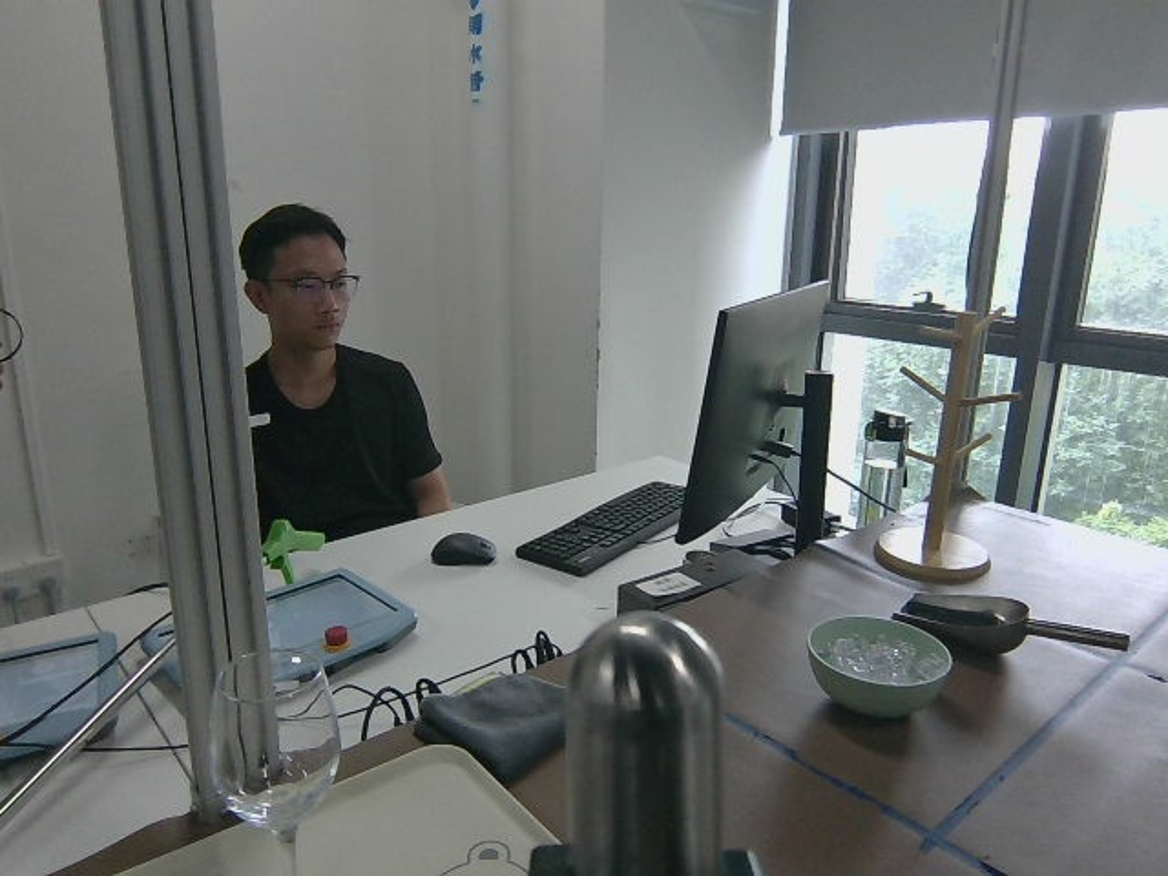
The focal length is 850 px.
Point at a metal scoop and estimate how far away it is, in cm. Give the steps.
Pixel: (991, 625)
Endpoints: (893, 615), (1129, 637)
Size in pixels = sqrt((1129 - 893)^2 + (637 - 615)^2) = 237 px
Actual size: about 25.3 cm
Depth = focal length * actual size / size in pixels = 850 * 25.3 / 237 = 90.7 cm
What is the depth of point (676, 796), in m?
0.127
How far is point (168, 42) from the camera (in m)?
0.529
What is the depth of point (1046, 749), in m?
0.767
